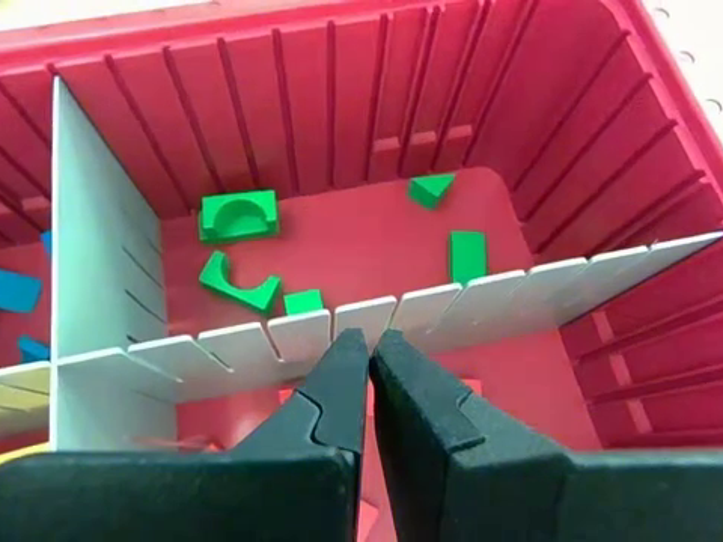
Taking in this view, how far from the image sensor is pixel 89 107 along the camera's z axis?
0.731 ft

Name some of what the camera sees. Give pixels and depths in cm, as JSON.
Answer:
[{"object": "grey slotted dividers", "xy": [98, 258], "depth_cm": 21.6}]

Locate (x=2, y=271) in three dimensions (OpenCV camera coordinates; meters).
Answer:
(-0.222, 0.000, 0.287)

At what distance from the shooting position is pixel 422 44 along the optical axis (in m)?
0.25

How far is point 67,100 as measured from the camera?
208 millimetres

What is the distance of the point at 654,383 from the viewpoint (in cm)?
24.9

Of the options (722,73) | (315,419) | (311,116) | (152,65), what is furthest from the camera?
(722,73)

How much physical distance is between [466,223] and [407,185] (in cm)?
5.0

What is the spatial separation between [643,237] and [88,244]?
262 mm

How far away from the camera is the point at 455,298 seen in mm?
198

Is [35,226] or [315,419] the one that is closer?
[315,419]

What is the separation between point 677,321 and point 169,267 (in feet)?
0.92

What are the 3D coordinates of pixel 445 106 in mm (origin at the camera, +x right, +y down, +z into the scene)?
(49, -98, 296)

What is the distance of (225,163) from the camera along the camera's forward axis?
0.29 metres

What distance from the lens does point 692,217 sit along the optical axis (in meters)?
0.22

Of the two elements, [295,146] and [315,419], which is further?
[295,146]

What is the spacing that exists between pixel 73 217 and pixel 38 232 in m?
0.14

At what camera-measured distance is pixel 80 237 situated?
7.89 inches
